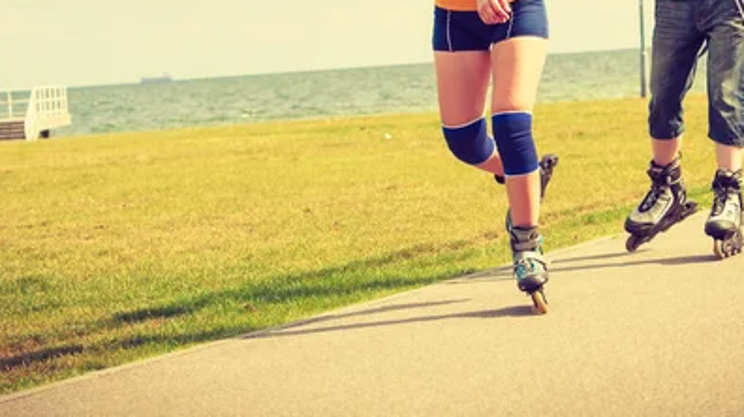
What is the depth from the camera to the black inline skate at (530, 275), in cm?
517.0
